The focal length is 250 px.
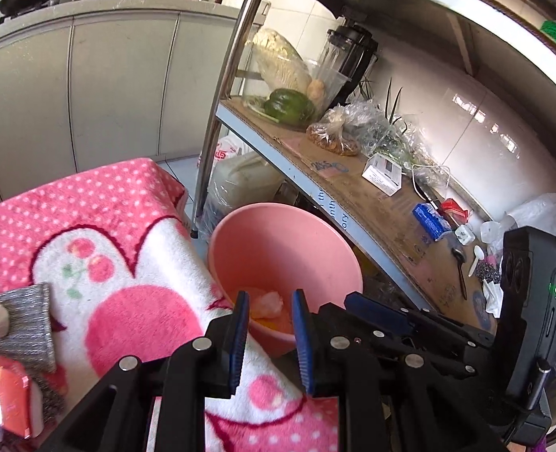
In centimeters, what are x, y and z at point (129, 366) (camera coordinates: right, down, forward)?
(-4.8, 4.5, 5.9)

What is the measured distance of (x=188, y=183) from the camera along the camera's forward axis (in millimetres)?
1044

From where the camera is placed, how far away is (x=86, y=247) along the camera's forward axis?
0.658 feet

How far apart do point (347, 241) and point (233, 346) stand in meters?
0.340

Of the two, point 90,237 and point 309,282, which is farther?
point 309,282

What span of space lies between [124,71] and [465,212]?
1.156 meters

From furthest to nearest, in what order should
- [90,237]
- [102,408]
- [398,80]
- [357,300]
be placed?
[398,80]
[90,237]
[357,300]
[102,408]

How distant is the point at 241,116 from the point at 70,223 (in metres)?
0.386

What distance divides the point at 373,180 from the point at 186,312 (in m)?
0.368

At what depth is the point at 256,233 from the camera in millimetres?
413

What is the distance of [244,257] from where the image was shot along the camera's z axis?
43.2 cm

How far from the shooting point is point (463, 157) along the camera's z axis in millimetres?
503

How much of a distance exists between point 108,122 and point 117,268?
84.7cm

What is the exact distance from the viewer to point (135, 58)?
0.613 m

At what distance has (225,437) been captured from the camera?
13.2 centimetres

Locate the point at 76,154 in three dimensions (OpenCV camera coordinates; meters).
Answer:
(-0.792, -0.296, 0.699)

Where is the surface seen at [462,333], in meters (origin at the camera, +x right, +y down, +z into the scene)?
(0.131, 0.073, 0.124)

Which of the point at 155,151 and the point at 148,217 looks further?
the point at 155,151

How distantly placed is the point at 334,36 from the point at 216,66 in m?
0.583

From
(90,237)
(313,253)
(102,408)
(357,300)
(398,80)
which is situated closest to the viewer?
(102,408)

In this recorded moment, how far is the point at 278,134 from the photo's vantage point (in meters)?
0.453

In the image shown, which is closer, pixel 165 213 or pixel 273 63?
pixel 165 213

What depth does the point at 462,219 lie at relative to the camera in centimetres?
49.4
